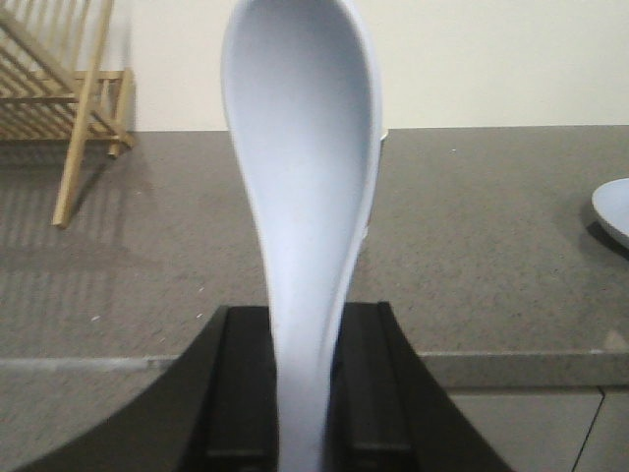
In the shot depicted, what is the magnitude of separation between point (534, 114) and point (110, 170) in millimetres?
789

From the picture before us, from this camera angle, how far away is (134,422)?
6.9cm

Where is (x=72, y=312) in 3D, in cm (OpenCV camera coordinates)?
(-22.7, 9.3, 48.2)

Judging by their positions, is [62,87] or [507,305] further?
[62,87]

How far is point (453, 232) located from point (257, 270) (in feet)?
0.83

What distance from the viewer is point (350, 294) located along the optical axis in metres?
0.51

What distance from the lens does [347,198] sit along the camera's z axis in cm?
10.9

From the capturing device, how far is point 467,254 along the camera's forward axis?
1.863 ft

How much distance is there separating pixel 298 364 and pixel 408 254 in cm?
48.7

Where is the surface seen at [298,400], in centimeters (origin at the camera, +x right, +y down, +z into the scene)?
(-0.1, 3.7, 9.8)

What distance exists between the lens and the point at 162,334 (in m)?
0.45

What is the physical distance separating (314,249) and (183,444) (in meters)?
0.05

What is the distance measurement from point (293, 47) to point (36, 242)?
0.59 m

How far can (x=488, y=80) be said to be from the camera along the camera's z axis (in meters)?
0.93

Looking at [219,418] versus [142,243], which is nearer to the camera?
[219,418]

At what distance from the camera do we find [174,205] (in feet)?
2.24

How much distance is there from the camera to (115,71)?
2.947 feet

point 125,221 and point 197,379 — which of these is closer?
point 197,379

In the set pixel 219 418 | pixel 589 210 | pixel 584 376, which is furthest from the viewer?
pixel 589 210

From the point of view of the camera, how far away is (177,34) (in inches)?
35.36

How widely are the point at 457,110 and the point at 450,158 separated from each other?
0.616 ft

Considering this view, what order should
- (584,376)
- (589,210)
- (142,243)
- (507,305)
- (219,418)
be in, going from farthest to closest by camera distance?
(589,210), (142,243), (507,305), (584,376), (219,418)

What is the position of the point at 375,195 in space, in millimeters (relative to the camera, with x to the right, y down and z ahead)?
(106, -33, 704)
